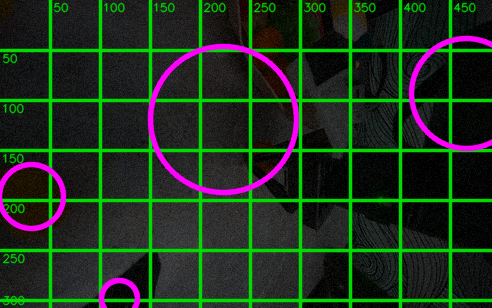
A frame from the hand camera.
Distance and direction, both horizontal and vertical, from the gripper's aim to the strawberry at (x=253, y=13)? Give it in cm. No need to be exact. Right: 2 cm and up: 14 cm
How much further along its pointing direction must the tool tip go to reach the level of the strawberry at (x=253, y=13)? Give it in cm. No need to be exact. Approx. 18 cm
